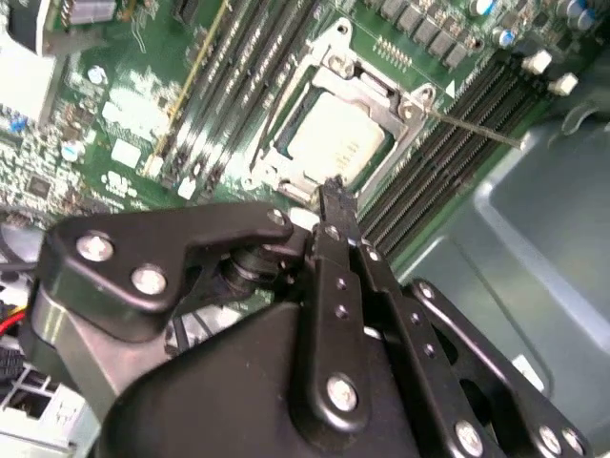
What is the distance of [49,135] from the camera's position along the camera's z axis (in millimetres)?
202

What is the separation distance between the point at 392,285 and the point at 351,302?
2.8 cm

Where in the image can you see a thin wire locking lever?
(477, 127)

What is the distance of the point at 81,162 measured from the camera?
21.1cm

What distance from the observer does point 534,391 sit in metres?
0.095

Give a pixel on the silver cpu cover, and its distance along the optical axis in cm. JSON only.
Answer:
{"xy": [371, 93], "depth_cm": 19.3}

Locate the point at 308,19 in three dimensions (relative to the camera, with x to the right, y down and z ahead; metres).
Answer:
(0.002, -0.098, 0.179)

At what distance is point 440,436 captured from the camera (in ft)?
0.213

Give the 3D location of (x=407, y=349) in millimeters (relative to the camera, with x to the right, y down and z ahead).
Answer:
(23, 28, 84)

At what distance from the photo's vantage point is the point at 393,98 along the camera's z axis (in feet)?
0.649

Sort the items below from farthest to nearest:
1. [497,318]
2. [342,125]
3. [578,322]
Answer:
[342,125]
[497,318]
[578,322]

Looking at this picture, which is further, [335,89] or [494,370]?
[335,89]

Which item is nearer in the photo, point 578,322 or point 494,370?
point 494,370

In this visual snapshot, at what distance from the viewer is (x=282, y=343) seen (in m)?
0.079

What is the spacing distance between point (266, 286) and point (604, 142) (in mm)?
172

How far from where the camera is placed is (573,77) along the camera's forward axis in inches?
7.16

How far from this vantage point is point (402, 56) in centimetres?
19.0

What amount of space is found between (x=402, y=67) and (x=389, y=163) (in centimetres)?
5.2

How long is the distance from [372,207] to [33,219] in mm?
207
